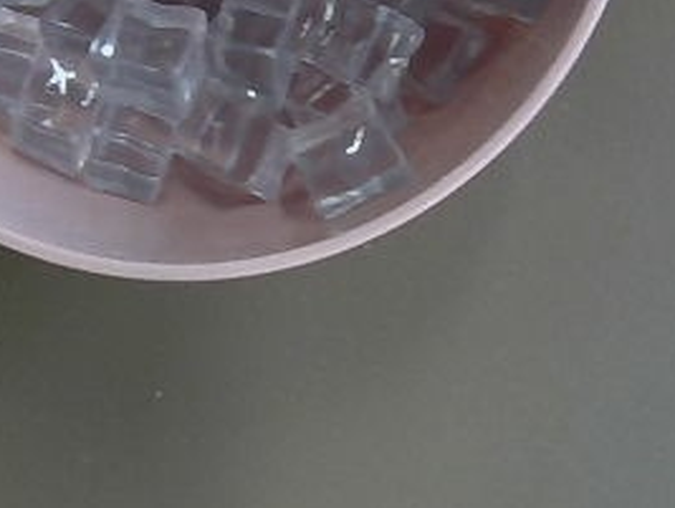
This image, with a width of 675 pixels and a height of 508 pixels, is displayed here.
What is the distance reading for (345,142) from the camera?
28.4 cm

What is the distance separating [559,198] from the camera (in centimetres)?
34.8

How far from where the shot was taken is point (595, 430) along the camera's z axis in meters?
0.349

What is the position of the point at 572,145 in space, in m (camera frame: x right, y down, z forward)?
(0.069, -0.032, 0.348)

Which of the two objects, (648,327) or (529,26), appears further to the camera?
(648,327)

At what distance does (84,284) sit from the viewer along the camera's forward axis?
34.6 centimetres

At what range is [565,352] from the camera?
1.143 ft

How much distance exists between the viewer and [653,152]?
34.8 cm

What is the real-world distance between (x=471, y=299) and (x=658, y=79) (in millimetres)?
84

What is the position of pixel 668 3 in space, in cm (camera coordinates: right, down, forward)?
(9.6, -7.3, 34.8)

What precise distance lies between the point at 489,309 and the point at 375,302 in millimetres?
34

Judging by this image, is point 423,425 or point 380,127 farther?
point 423,425

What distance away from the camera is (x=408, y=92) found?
29.3 cm

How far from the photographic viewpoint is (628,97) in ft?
1.142

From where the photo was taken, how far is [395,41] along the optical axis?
0.287m

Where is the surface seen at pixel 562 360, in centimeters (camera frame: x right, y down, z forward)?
(6.6, 3.1, 34.8)

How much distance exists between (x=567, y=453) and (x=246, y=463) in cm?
9.5

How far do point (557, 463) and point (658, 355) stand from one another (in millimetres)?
44

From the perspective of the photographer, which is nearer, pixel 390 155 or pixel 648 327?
pixel 390 155

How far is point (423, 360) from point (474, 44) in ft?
0.322
